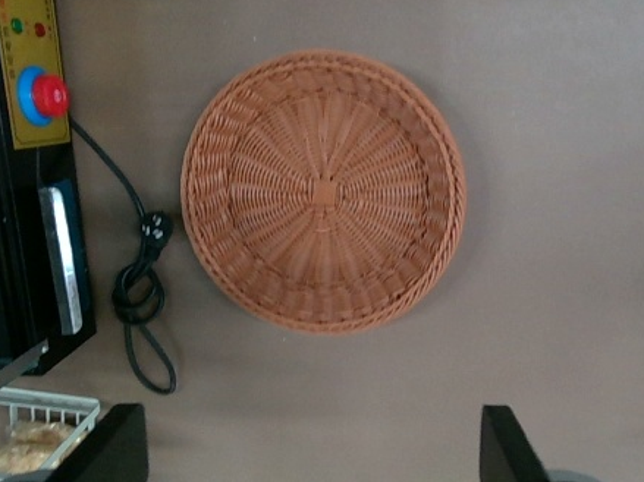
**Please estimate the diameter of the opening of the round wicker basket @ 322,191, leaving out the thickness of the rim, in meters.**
0.274 metres

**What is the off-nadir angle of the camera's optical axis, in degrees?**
16°

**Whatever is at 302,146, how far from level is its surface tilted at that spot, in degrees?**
2°

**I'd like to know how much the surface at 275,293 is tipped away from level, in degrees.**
50°

